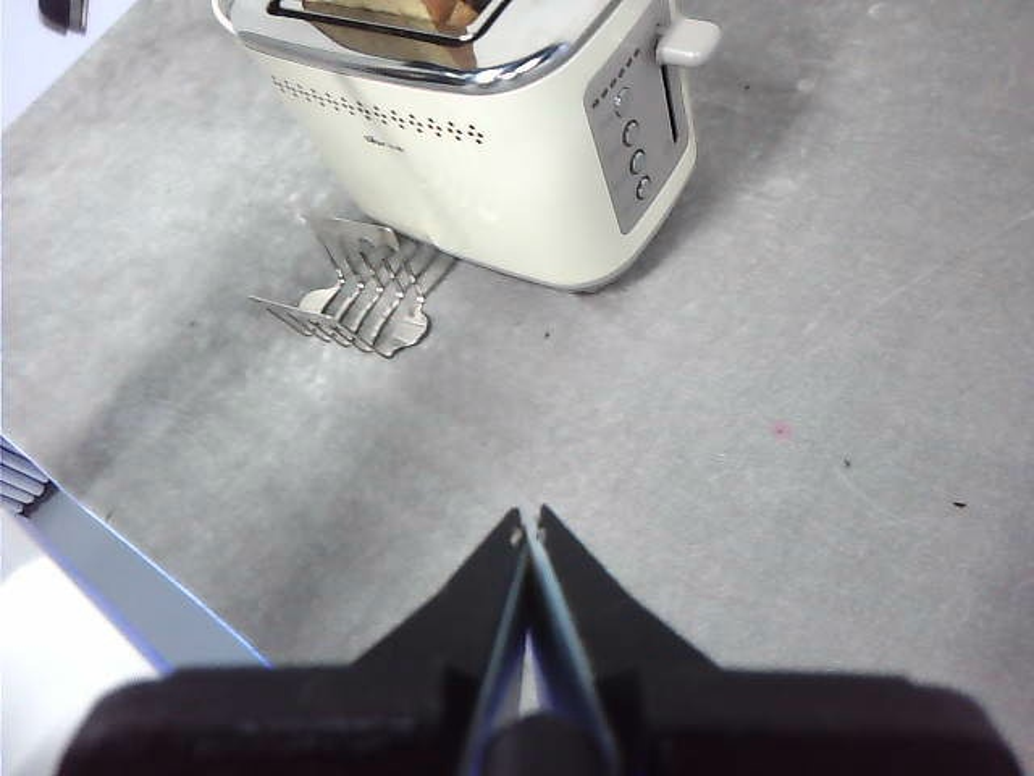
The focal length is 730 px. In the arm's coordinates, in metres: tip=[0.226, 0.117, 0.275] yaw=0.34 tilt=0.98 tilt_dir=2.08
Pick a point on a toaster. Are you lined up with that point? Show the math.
Toaster: pixel (514, 136)
Going straight down, the gripper lands at: (667, 761)
Offset right in the picture: about -0.035 m
Offset up in the picture: about 0.255 m
Picture right, in the arm's axes = (cos(yaw), sin(yaw)) = (cos(0.34), sin(0.34)) = (0.943, 0.333)
Picture up, in the arm's axes = (-sin(yaw), cos(yaw)) = (-0.333, 0.943)
Move = offset right * picture right + offset up * picture up = -0.035 * (0.943, 0.333) + 0.255 * (-0.333, 0.943) = (-0.118, 0.229) m
Goal = tip + move = (0.226, 0.117) + (-0.118, 0.229) = (0.108, 0.346) m
Length of the move = sqrt((-0.118)^2 + 0.229^2) = 0.258 m
Lined up (within 0.02 m)? 0.258 >= 0.02, so no
